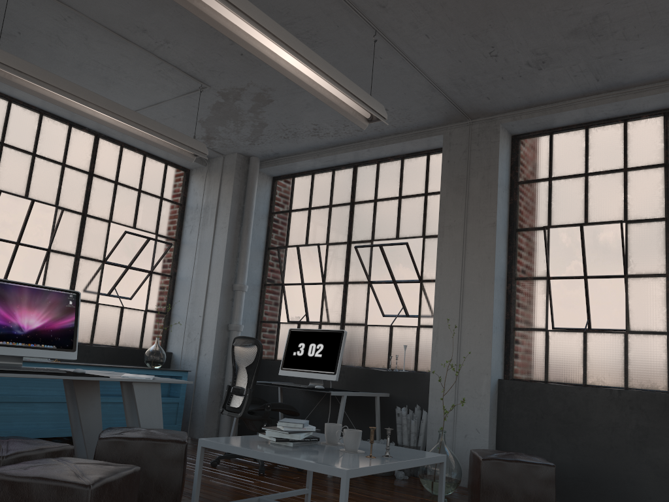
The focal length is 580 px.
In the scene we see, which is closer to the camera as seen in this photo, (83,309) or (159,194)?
(83,309)

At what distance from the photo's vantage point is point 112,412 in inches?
217

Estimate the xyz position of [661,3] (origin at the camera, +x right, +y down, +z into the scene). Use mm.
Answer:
(2025, -1631, 3587)

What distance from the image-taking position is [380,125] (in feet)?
18.7

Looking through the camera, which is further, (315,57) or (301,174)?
(301,174)

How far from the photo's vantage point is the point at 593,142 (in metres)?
5.03

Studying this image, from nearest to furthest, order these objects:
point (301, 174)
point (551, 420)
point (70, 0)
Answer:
1. point (70, 0)
2. point (551, 420)
3. point (301, 174)

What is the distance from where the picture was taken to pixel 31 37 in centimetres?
462

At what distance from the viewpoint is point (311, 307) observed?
6.67m

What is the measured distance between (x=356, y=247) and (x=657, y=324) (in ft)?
9.09

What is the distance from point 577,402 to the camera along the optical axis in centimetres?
456

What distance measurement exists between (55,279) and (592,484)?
5.23 meters

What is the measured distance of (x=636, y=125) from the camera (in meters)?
4.85

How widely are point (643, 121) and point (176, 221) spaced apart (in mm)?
5093

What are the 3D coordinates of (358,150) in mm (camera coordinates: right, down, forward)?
(253, -1244, 6155)

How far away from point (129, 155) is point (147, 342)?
2161 mm

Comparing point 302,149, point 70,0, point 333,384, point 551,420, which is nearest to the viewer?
point 70,0

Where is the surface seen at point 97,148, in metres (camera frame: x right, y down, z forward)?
(-2.57, -1.28, 6.27)

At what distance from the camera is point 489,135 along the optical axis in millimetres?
5271

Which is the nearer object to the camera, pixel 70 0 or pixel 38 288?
pixel 38 288

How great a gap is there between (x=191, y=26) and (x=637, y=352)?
13.8ft

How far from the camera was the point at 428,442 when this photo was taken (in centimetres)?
506

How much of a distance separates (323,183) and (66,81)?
3.26 meters
